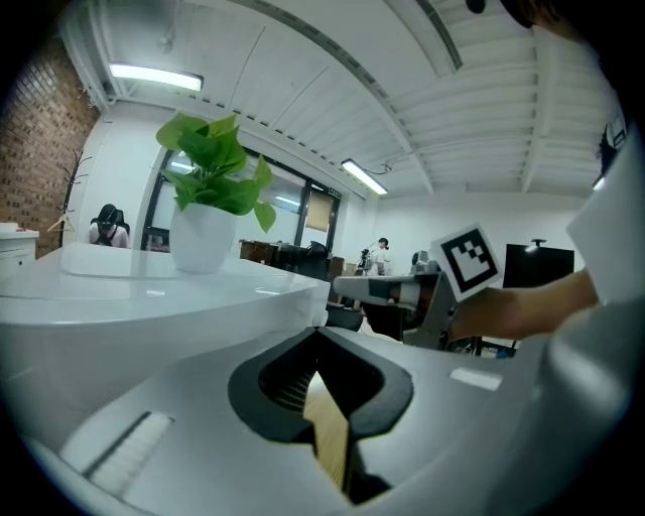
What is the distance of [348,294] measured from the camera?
175mm

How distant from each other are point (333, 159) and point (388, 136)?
3.814 ft

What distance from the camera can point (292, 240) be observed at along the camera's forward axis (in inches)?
118.79

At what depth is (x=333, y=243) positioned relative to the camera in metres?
3.583

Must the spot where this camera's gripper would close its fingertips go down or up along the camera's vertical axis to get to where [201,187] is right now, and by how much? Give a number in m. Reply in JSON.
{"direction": "up", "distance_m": 0.137}

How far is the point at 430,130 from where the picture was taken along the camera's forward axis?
55.06 inches

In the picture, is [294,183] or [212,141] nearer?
[212,141]

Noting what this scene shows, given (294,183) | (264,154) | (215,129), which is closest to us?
(215,129)

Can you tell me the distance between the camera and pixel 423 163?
2.028 m

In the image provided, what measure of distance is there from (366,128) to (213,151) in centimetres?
242.8

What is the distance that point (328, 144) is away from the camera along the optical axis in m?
2.237

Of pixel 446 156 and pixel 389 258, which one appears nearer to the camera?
pixel 446 156

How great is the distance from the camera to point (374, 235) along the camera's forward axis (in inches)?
138.87

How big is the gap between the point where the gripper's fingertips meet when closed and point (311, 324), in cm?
17.6

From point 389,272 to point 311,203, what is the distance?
7.405 feet

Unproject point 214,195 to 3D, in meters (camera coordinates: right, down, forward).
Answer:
(-0.130, -0.075, 0.158)

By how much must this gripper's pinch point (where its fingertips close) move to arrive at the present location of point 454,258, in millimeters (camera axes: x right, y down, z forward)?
(117, -51, 6)

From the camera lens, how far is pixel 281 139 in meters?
2.137

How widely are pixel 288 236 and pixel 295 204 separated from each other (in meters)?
0.676

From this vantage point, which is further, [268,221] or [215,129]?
[268,221]

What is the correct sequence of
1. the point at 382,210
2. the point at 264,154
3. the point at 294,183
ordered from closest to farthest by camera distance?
the point at 264,154, the point at 294,183, the point at 382,210

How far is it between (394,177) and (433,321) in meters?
3.384

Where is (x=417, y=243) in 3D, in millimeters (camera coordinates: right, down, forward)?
(1958, -257, 2751)

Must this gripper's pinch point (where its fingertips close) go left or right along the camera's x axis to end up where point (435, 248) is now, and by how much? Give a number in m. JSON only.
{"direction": "right", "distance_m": 0.104}

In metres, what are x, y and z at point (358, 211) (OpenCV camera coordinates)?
(0.926, -1.099, 3.564)

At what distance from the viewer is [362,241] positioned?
3.597 m

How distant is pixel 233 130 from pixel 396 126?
2127 mm
